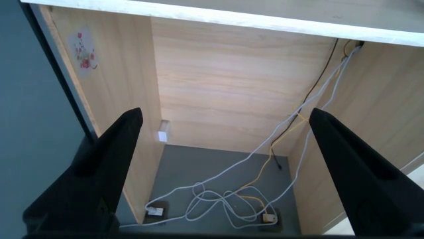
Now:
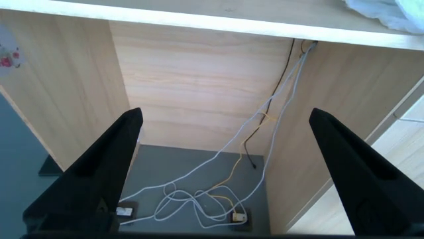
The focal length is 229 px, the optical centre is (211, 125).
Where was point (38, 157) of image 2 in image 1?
[66, 157]
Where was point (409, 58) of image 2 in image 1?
out of view
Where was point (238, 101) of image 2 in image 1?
[270, 102]
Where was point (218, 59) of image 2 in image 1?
[257, 60]
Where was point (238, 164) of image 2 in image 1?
[265, 165]
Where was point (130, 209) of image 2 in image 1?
[161, 209]
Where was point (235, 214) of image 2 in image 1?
[266, 214]
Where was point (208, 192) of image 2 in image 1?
[237, 193]
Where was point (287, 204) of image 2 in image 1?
[324, 205]
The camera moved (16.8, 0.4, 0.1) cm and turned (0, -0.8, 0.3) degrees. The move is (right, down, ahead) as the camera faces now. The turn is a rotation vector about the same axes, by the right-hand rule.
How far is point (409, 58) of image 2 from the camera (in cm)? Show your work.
Match in image 1: out of view, so can't triangulate
Depth ≈ 42.8 cm
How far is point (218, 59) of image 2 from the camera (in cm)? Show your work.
Match in image 1: (257, 60)
Lens distortion: small
Without the rotation = (257, 60) rotated by (0, 0.8, -0.3) degrees = (260, 60)
Shift in x = 260 - 218 = 42 px
Pixels from centre = 260 - 211 = 49 px
Depth = (focal length · move right - pixels from centre · move ahead) / shift = (229 · 16.8 - 49 · 0.1) / 42 = (3847.2 - 4.9) / 42 = 3842.3 / 42 = 91.5 cm
